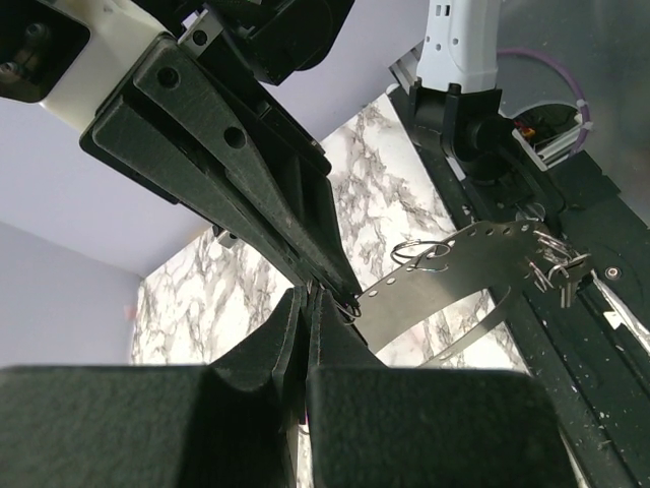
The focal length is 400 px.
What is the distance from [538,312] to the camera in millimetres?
391

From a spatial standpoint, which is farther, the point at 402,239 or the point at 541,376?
the point at 402,239

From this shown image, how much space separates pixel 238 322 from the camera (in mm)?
662

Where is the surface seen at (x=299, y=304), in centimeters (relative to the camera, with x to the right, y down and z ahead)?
(-0.9, 1.8, 12.9)

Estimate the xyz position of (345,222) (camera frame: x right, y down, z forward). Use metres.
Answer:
(0.026, -0.041, 0.606)

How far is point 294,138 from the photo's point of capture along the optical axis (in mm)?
199

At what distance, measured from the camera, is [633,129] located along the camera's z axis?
1.319ft

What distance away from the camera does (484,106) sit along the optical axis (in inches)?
14.80

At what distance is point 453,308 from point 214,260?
0.500 m

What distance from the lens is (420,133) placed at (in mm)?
411

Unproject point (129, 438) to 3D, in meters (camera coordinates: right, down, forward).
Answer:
(-0.015, 0.015, 0.031)

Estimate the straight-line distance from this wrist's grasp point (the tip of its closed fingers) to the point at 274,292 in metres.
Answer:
0.498

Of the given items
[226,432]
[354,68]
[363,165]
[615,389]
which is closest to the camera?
[226,432]

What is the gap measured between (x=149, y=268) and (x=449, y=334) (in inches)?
30.19

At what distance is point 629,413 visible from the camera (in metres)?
0.319

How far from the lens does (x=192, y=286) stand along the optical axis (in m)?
0.795

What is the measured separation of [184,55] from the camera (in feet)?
0.497

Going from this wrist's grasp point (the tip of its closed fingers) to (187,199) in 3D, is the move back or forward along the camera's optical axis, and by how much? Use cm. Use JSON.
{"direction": "forward", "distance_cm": 1.9}

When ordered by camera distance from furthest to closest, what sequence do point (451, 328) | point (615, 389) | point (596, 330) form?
point (451, 328), point (596, 330), point (615, 389)

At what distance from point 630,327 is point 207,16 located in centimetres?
39.3

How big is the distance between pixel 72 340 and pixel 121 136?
769 mm

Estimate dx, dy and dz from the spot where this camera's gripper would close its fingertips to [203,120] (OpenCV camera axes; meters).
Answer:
(-0.043, -0.070, 0.010)

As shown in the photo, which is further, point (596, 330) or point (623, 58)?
point (623, 58)

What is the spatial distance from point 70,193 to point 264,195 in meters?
0.758

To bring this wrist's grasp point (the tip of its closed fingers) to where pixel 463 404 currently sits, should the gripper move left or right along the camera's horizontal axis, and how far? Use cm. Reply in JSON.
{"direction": "right", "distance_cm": 1.8}

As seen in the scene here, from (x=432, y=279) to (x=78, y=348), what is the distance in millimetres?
814

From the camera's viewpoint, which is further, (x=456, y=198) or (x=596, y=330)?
(x=456, y=198)
